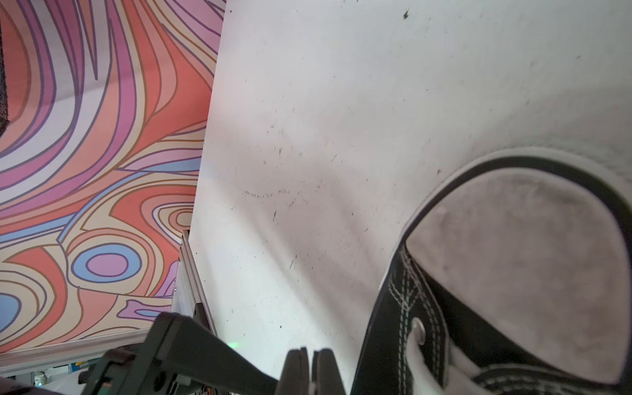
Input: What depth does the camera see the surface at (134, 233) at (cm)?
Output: Depth: 58.0 centimetres.
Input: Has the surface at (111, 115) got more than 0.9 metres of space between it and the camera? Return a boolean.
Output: False
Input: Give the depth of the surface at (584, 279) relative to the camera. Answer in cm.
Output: Somewhere near 6.8 centimetres.
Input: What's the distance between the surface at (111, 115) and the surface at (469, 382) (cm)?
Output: Just about 61.4 centimetres.
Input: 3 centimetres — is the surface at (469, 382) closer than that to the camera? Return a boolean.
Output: False
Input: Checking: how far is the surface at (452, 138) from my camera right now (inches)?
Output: It's roughly 5.4 inches from the lens.
